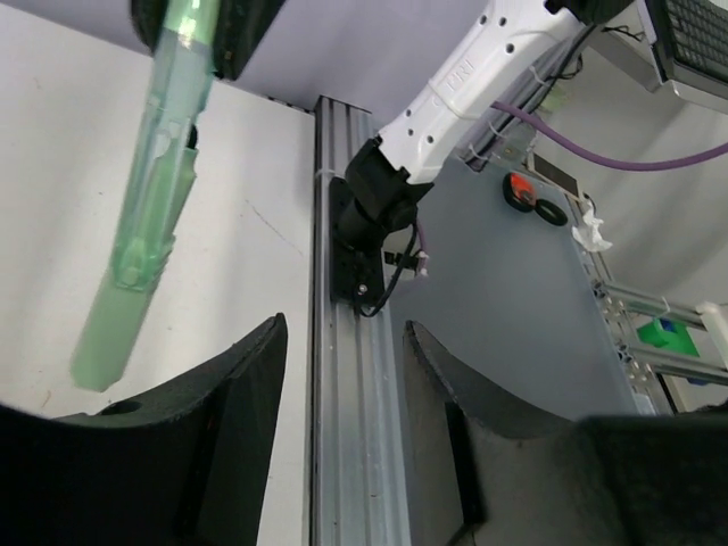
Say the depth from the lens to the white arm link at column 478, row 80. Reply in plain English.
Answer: Estimated at 384 millimeters.
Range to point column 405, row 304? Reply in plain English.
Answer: Estimated at 566 millimeters.
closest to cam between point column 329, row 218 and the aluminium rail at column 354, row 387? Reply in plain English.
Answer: The aluminium rail at column 354, row 387.
